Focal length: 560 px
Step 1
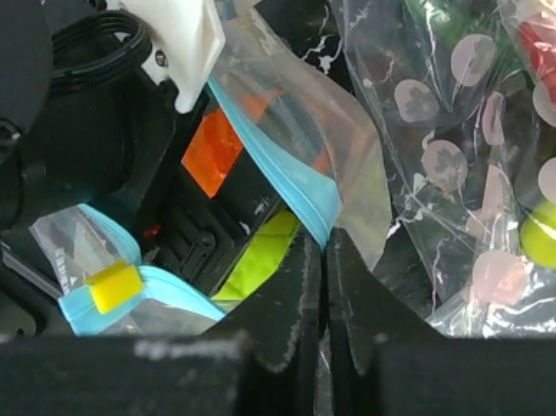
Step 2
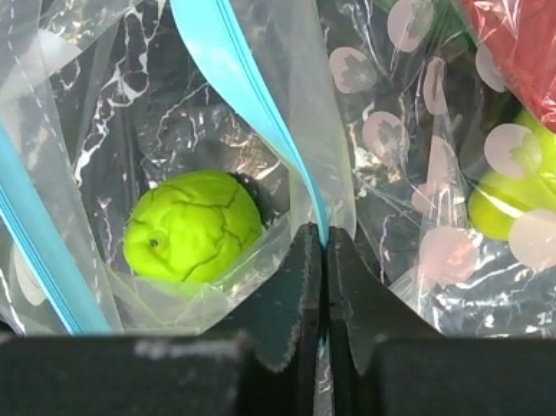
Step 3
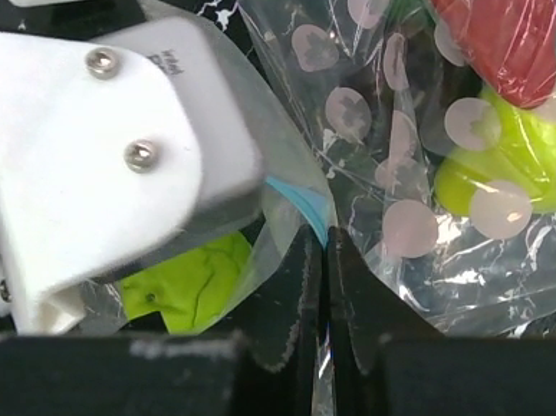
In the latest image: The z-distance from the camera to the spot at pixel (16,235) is 10 centimetres.
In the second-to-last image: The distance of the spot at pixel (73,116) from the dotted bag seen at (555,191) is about 29 centimetres.
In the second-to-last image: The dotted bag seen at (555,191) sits 23 centimetres from the camera.
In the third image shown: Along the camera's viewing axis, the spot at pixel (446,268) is 27 centimetres out.
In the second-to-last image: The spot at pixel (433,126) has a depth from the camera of 25 centimetres.
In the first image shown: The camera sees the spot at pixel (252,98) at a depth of 17 centimetres.
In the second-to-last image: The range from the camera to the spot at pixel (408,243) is 31 centimetres.
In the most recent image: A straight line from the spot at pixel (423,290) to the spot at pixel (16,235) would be 22 centimetres long.
